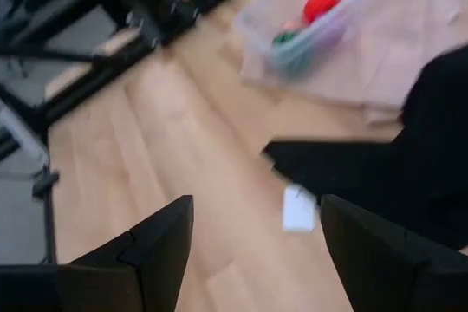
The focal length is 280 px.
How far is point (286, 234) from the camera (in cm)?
32.2
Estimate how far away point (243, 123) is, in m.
0.43
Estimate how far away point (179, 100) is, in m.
0.51
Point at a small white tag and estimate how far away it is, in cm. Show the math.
Position in the image: (300, 200)
Endpoints: (298, 230), (300, 186)
Size in the image = √((300 − 298)² + (230 − 186)²) = 44 px
Actual size ≈ 5.3 cm
Depth = focal length × actual size / size in the image = 280 × 5.3 / 44 = 33.7 cm
